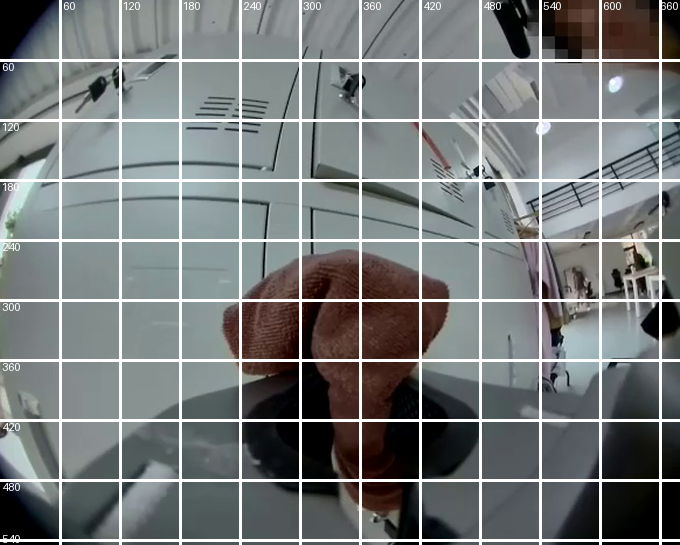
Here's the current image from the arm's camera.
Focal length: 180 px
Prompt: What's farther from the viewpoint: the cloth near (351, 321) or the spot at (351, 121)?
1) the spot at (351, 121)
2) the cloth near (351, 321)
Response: 1) the spot at (351, 121)

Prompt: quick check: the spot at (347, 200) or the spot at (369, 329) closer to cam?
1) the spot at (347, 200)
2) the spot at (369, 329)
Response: 2) the spot at (369, 329)

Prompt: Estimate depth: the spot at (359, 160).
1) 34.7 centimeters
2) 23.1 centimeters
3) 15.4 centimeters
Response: 3) 15.4 centimeters

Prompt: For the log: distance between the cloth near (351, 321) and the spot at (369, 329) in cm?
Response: 0.8 centimeters

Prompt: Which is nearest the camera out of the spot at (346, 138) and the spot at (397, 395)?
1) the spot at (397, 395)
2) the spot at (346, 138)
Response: 1) the spot at (397, 395)

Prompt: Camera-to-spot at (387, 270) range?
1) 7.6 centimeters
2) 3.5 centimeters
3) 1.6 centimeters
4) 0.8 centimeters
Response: 1) 7.6 centimeters

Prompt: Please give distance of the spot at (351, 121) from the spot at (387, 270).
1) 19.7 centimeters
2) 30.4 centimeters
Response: 1) 19.7 centimeters

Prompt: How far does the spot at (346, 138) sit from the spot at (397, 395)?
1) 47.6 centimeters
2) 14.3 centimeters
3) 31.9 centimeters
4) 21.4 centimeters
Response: 4) 21.4 centimeters

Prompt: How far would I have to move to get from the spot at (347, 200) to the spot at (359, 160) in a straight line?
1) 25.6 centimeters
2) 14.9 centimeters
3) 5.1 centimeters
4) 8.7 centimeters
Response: 3) 5.1 centimeters

